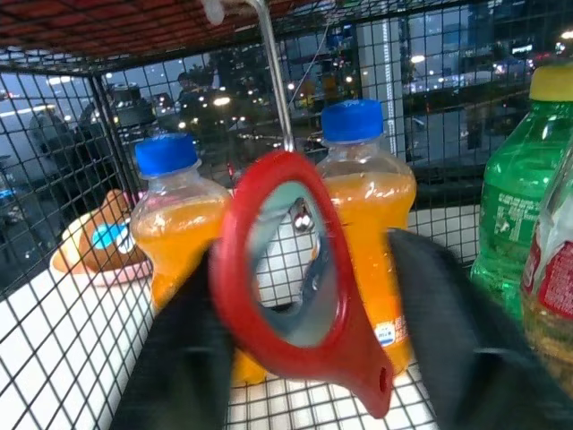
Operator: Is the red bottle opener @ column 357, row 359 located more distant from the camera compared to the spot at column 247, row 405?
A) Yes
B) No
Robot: B)
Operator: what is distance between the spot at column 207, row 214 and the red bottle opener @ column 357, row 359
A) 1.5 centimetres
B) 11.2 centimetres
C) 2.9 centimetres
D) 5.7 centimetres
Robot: B)
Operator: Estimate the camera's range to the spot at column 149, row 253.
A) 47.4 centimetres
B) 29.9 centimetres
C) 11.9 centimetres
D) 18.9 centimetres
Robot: D)
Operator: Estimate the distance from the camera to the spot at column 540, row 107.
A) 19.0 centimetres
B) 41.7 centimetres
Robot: A)
